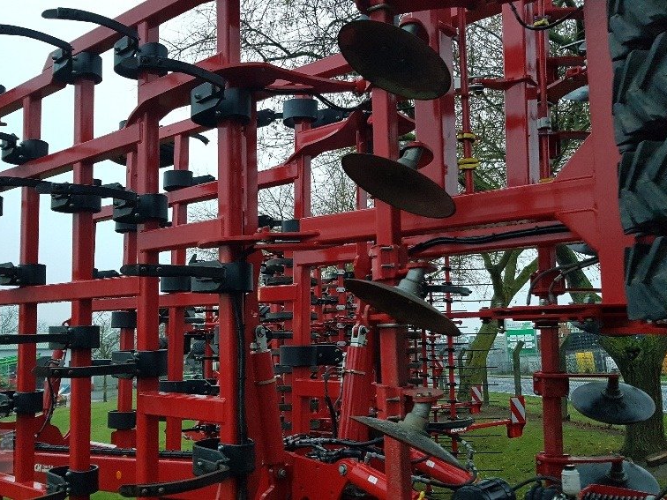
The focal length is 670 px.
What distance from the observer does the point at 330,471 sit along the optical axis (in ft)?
11.8

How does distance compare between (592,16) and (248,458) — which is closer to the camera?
(592,16)

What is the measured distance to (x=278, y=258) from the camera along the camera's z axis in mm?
7823

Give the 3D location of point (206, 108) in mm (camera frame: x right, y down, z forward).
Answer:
(-628, -705, 3349)

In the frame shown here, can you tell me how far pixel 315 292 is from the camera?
370 inches

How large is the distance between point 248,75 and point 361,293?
1570 millimetres

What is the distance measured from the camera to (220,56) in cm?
343

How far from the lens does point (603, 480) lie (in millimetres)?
4436

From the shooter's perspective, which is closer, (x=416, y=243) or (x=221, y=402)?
(x=221, y=402)

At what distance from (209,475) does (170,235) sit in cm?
126

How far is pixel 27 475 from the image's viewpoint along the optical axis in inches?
176

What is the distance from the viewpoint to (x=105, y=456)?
14.6ft

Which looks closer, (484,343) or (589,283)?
(589,283)

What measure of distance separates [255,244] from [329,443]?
129 centimetres

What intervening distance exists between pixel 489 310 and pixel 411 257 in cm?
69

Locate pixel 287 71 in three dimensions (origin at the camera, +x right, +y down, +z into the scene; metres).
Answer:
(-0.23, -0.89, 3.37)

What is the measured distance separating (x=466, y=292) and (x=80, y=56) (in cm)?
501

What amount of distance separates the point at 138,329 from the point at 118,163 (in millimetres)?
3379

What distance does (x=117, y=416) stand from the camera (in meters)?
5.61

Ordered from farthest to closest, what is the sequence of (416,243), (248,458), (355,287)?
(416,243) > (248,458) > (355,287)

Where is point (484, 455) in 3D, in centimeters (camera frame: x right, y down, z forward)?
(216, 294, 959)

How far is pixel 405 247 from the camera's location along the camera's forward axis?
2.61m

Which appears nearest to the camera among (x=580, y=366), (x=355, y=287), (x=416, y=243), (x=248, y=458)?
(x=355, y=287)
